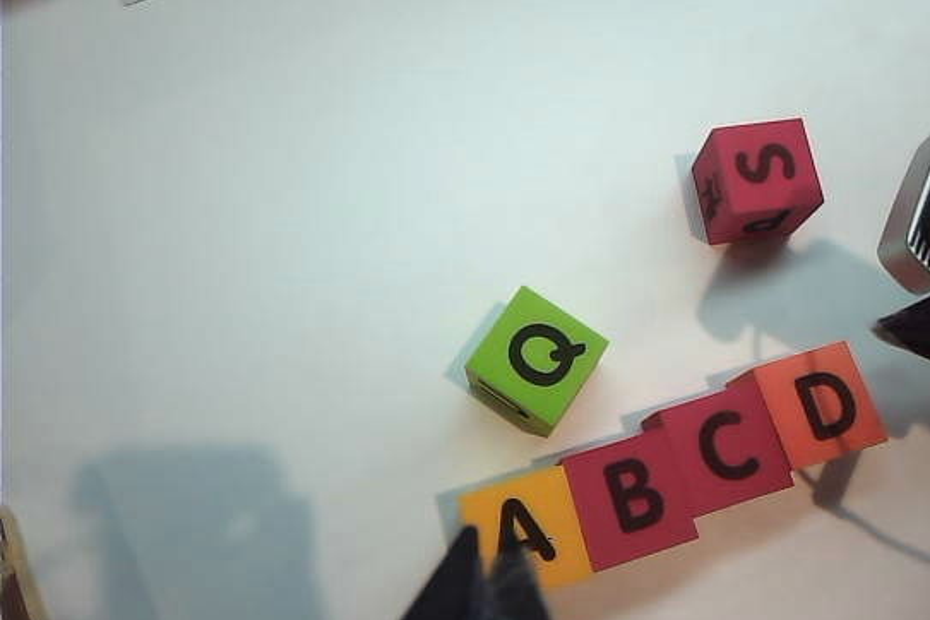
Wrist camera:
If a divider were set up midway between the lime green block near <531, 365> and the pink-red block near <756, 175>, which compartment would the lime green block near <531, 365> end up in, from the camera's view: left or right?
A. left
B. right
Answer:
A
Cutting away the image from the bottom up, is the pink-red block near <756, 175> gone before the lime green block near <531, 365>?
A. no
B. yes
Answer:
A
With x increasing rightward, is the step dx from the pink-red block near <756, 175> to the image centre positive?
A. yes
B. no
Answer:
B
